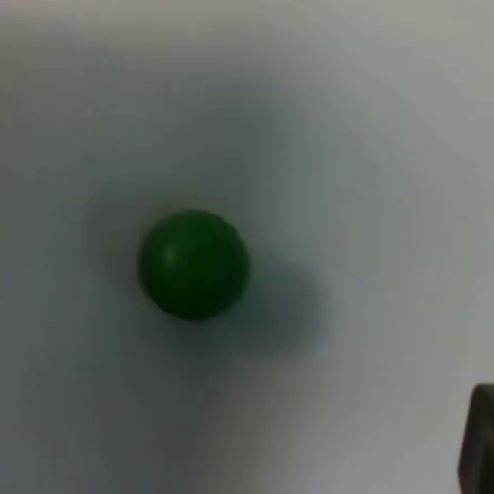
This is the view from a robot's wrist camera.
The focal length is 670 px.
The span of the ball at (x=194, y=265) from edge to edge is 4.2 centimetres.
